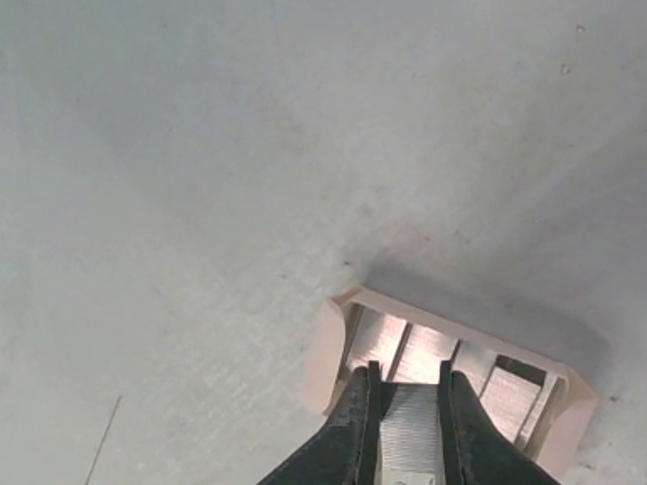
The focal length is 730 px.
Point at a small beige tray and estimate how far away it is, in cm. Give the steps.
Location: (374, 329)
Endpoints: (314, 343), (590, 415)
Apparent span = √((590 - 314)² + (415 - 343)²) = 285 px
Physical span ≈ 6.5 cm
Depth = focal length × physical span / apparent span = 730 × 6.5 / 285 = 16.6 cm
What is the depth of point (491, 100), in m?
0.159
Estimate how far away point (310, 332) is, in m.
0.189
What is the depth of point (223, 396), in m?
0.202
